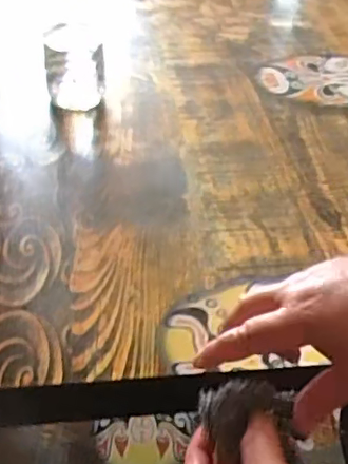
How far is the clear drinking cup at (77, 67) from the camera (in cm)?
64.9
